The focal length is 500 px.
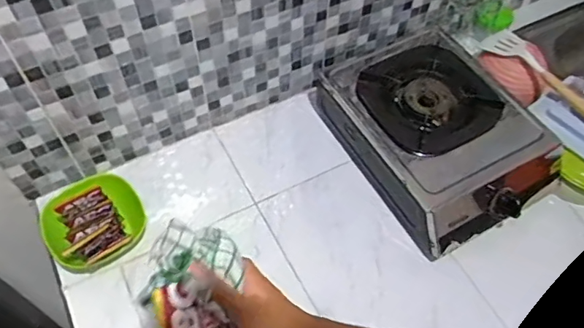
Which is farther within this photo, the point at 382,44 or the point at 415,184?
the point at 382,44

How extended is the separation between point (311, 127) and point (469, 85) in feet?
0.99

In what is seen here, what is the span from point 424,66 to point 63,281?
0.71 metres

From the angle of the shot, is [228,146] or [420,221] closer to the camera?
[420,221]

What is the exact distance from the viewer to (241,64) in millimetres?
886

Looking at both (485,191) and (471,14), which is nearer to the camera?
(485,191)

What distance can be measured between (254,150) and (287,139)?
7.0 cm

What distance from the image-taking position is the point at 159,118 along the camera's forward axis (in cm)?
88.8

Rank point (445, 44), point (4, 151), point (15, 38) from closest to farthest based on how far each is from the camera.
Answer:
1. point (15, 38)
2. point (4, 151)
3. point (445, 44)

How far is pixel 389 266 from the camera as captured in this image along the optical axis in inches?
31.97

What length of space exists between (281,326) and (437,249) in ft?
1.45

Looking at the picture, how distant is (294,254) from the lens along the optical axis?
2.671ft

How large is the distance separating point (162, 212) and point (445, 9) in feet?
2.19

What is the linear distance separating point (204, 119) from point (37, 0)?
1.214ft

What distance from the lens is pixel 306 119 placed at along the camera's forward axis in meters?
0.99

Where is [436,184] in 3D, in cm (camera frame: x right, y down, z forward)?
(22.3, 3.1, 78.0)

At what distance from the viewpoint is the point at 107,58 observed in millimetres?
739

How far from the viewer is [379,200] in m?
0.87

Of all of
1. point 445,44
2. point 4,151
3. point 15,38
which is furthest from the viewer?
point 445,44

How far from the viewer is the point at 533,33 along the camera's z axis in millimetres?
1087

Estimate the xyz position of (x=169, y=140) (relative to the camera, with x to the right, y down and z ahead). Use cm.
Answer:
(-22.7, -4.4, 93.7)

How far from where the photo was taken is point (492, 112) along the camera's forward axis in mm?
834

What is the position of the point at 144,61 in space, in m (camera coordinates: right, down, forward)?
(-0.226, -0.158, 0.775)
